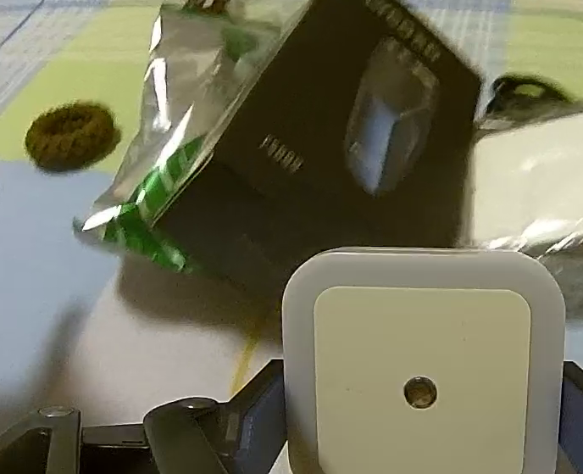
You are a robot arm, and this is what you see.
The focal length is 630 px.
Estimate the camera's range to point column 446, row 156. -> About 21.4 cm
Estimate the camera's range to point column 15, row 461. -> About 8.1 cm
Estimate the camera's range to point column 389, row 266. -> About 11.5 cm
